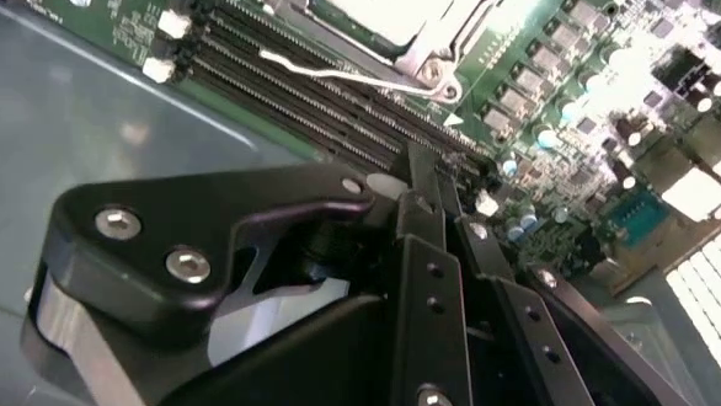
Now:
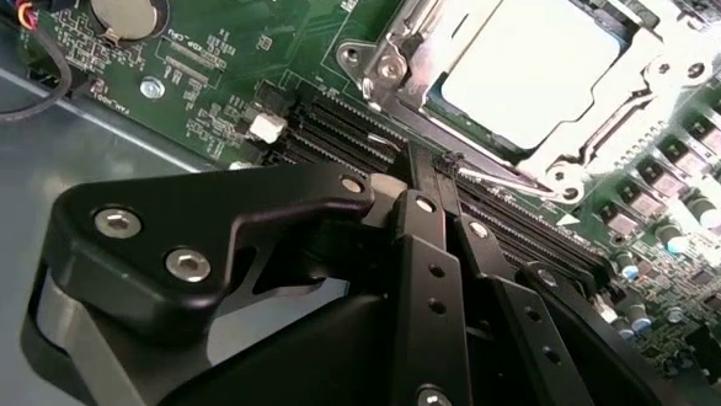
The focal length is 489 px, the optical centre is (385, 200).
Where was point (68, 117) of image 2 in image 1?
[6, 21]
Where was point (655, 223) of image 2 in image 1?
[529, 122]
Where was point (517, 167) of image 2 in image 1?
[396, 65]
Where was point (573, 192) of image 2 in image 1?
[453, 91]
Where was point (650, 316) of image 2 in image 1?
[538, 216]
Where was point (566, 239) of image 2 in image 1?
[454, 139]
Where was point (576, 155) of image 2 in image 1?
[448, 54]
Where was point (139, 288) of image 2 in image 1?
on the gripper
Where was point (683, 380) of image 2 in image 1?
[575, 279]
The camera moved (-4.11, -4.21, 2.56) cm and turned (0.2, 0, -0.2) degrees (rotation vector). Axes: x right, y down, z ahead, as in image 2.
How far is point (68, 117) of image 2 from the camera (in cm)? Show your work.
Same point in image 1: (6, 21)
Lens distortion: small
Without the rotation = (6, 21) rotated by (-0.2, 0, 0.2) degrees = (7, 22)
Shift in y = 22 - 117 = -95 px
Pixels from centre = 22 - 200 = -178 px
Depth = (focal length * move down - pixels from centre * move ahead) / shift = (489 * (-4.21) - (-178) * 2.56) / (-95) = (-2058.69 - (-455.68)) / (-95) = -1603.01 / (-95) = 16.9 cm
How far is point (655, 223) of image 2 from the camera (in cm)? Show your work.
Same point in image 1: (529, 122)
Lens distortion: small
Without the rotation = (529, 122) rotated by (-0.2, 0, 0.2) degrees = (529, 124)
Shift in x = 529 - 655 = -126 px
Pixels from centre = 529 - 385 = 144 px
Depth = (focal length * move right - pixels from centre * move ahead) / shift = (489 * (-4.11) - 144 * 2.56) / (-126) = (-2009.79 - 368.64) / (-126) = -2378.43 / (-126) = 18.9 cm
